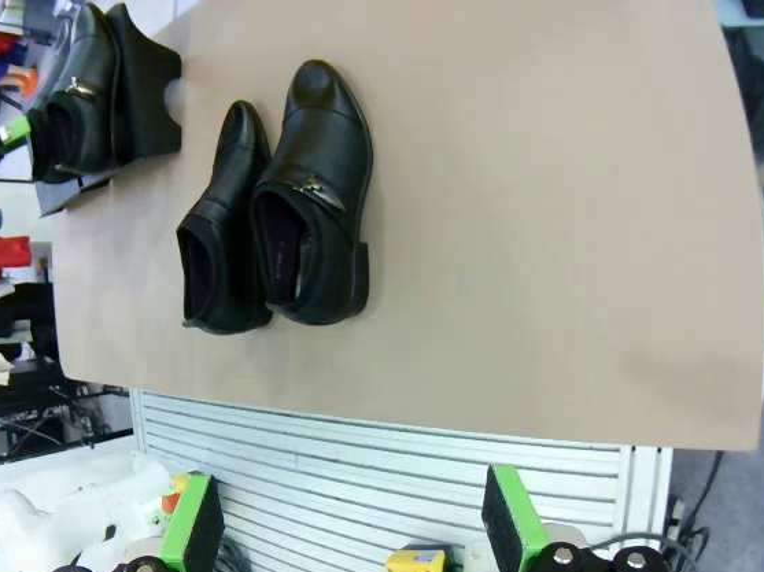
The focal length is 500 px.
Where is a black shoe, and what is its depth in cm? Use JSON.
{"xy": [309, 195], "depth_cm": 41.3}
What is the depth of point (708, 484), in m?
0.965
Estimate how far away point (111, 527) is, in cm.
86.1
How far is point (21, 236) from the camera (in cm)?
177.3
